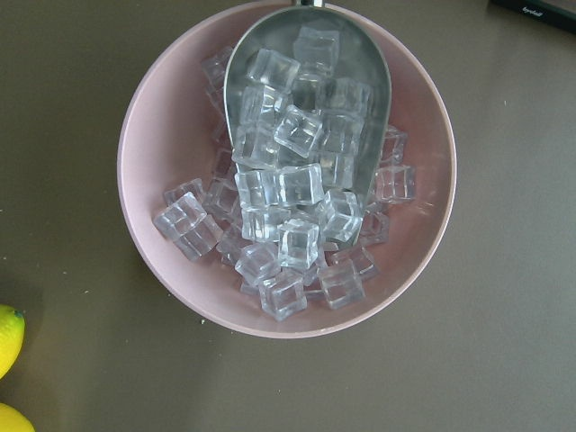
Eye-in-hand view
Q: what is distance of pixel (x=266, y=89) to the camera
Give it in centimeters. Digits only.
A: 25.4
Q: Check: pixel (x=25, y=44) nearer than 20 cm to camera? Return a boolean.
A: False
Q: In this picture, how far from the camera is pixel (x=162, y=328), in centimeters? Digits only.
A: 34.4
Q: How long would a straight line from pixel (x=25, y=44) to pixel (x=162, y=328) be, in centimeters? Digits only.
A: 26.2
